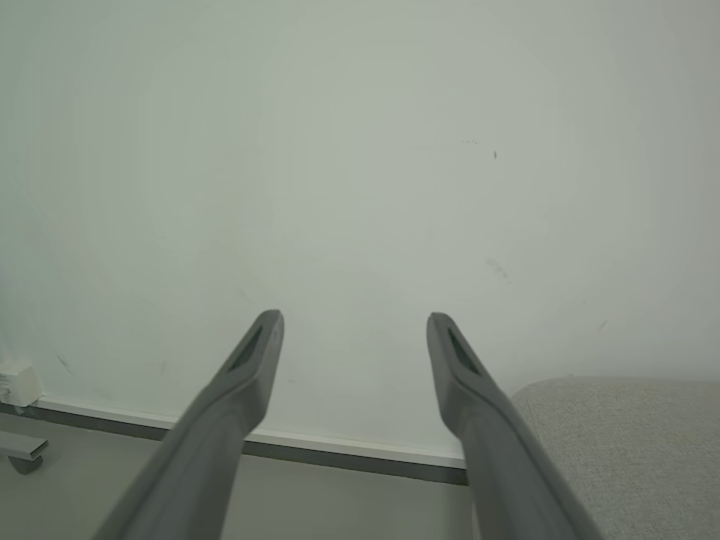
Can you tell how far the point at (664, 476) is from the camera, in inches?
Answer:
10.9 in, roughly.
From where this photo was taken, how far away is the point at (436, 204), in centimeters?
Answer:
Around 54.8 cm.
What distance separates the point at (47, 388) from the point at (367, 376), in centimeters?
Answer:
~78.8 cm
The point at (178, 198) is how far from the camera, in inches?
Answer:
Roughly 24.5 in.
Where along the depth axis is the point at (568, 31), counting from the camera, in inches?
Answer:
18.1 in or so.
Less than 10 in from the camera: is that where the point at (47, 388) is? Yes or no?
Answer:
No.
